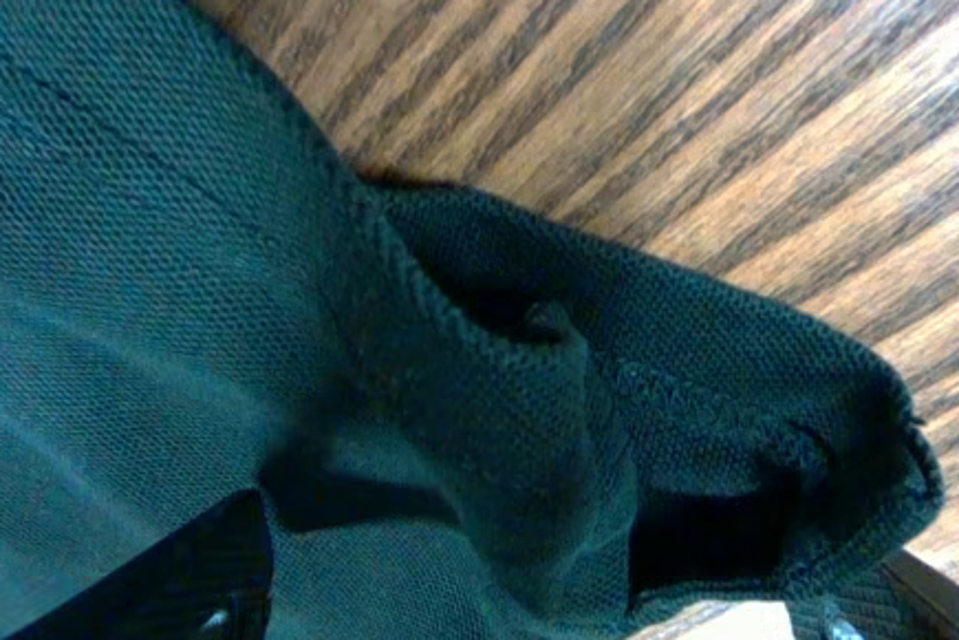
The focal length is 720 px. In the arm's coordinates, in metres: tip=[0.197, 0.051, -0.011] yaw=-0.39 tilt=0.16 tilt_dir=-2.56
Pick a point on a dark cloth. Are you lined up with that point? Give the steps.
Dark cloth: at (565, 442)
Going straight down, the gripper lands at: (540, 527)
Offset right in the picture ≈ 0.004 m
Offset up in the picture ≈ 0.028 m
Picture right, in the arm's axes = (cos(yaw), sin(yaw)) = (cos(-0.39), sin(-0.39)) = (0.925, -0.380)
Picture up, in the arm's axes = (-sin(yaw), cos(yaw)) = (0.380, 0.925)
Move = offset right × picture right + offset up × picture up = 0.004 × (0.925, -0.380) + 0.028 × (0.380, 0.925) = (0.014, 0.024) m
Goal = tip + move = (0.197, 0.051) + (0.014, 0.024) = (0.211, 0.075) m
Distance to move = √(0.014² + 0.024²) = 0.028 m
Lined up (within 0.02 m)? 0.028 ≥ 0.02, so no
